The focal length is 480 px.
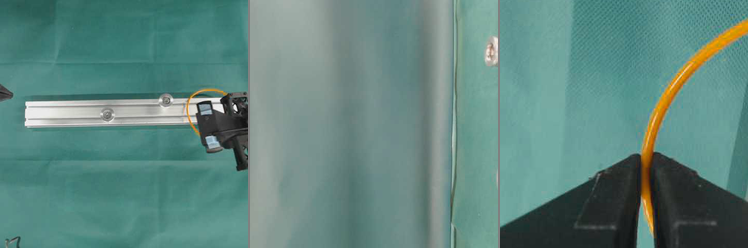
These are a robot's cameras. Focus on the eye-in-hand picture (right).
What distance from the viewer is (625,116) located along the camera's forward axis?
24.3 cm

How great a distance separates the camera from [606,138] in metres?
0.249

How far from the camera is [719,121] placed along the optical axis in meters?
0.239

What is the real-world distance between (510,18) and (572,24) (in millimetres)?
30

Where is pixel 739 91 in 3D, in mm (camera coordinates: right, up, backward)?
(56, 16, -233)

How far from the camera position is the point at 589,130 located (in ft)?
0.814

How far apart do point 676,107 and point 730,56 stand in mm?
36

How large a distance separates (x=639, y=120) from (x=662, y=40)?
0.041 metres

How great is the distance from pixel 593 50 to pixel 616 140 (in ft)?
0.156

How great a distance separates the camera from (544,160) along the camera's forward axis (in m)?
0.258

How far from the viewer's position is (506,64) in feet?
0.787

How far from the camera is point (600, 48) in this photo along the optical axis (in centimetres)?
23.2

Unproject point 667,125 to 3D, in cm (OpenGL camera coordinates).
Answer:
(2.2, -0.1, -24.2)

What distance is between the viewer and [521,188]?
26.6cm

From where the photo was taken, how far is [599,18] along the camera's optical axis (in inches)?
8.97

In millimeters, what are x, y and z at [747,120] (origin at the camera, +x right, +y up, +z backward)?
(61, 2, -237)

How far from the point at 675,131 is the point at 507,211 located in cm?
10.6

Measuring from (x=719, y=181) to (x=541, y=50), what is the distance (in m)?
0.113
